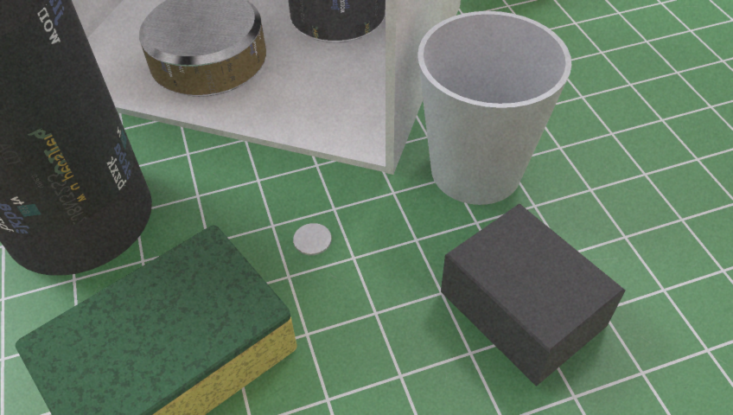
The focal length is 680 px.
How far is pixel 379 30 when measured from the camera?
0.518 m

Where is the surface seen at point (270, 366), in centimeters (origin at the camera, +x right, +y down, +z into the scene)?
(-4.9, 8.1, 34.5)

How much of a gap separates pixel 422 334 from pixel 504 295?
0.054 m

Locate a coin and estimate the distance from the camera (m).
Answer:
[312, 239], 0.398 m

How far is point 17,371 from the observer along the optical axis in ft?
1.148

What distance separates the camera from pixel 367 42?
0.509 metres

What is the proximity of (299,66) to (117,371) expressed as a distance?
265 mm

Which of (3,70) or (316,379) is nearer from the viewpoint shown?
(3,70)

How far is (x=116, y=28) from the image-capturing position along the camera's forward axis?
20.71 inches

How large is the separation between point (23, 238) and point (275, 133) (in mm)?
165

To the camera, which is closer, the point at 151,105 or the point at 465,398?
the point at 465,398

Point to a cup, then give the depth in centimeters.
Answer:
(487, 72), 41.1 centimeters

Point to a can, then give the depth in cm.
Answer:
(203, 45), 45.4 cm

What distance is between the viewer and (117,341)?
318mm

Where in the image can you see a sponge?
(162, 336)

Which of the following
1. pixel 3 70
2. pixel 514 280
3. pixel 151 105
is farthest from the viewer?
pixel 151 105

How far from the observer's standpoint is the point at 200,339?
1.041 feet

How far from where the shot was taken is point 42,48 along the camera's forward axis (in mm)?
293

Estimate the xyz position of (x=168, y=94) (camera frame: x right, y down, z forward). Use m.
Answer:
(-0.139, -0.079, 0.476)

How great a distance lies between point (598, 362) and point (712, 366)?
57 millimetres

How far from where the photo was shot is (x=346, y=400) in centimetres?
33.6
